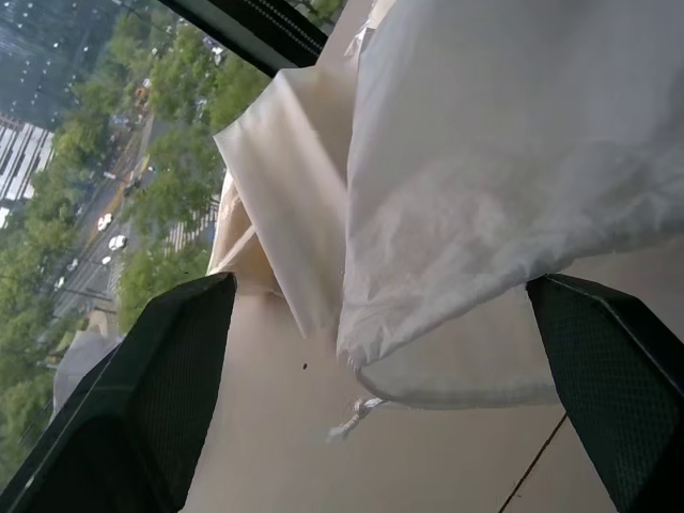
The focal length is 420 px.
The distance between the lens and the point at column 585, row 211 is 85 millimetres.
The camera is separated from the point at column 205, row 420 by 76 millimetres.
Out of the point at column 584, row 408 and the point at column 269, row 87, closest to the camera is the point at column 584, row 408.
The picture puts the point at column 558, row 291 at a depth of 84 millimetres.
